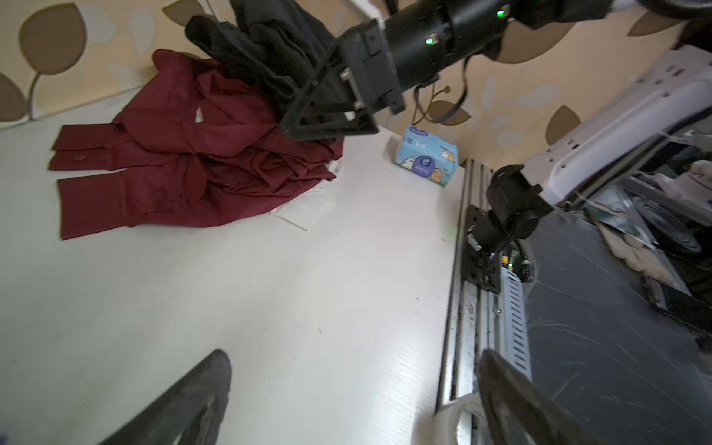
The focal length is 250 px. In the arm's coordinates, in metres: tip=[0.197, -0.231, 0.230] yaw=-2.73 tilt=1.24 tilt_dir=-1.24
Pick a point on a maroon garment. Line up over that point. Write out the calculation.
Maroon garment: at (211, 172)
Spot straight below the gripper: (300, 434)
Gap right in the picture ≈ -0.177 m
Gap up in the picture ≈ 0.281 m
Picture right, in the arm's axes = (cos(yaw), sin(yaw)) = (cos(-2.73), sin(-2.73)) = (-0.916, -0.400)
Picture up, in the arm's axes = (-sin(yaw), cos(yaw)) = (0.400, -0.916)
Move = gap right · picture right + gap up · picture up = -0.177 · (-0.916, -0.400) + 0.281 · (0.400, -0.916) = (0.275, -0.187) m
Target = tip + move = (0.197, -0.231) + (0.275, -0.187) = (0.472, -0.418) m
Distance to move = √(0.275² + (-0.187)²) = 0.333 m
Lined up already (within 0.02 m)? 0.333 ≥ 0.02, so no
